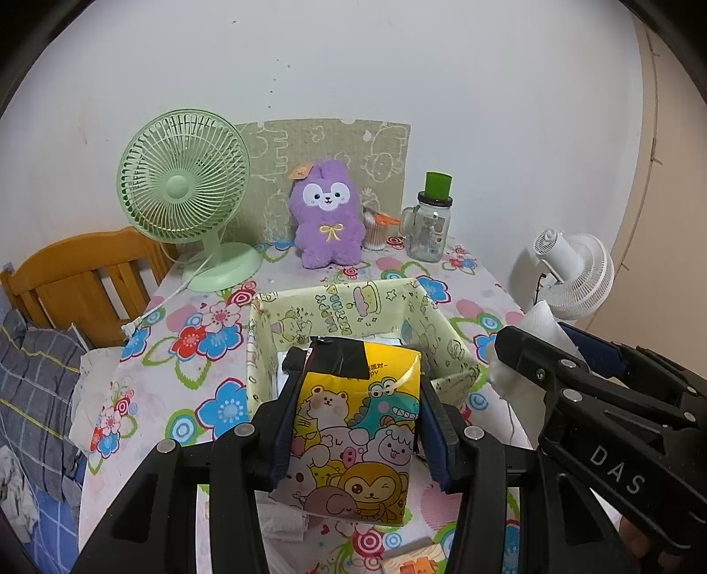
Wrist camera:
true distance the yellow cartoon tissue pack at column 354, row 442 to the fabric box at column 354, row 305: 0.238 m
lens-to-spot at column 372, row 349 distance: 0.111 m
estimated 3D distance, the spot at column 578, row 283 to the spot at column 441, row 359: 0.649 m
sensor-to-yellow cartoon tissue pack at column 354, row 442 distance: 0.090 m
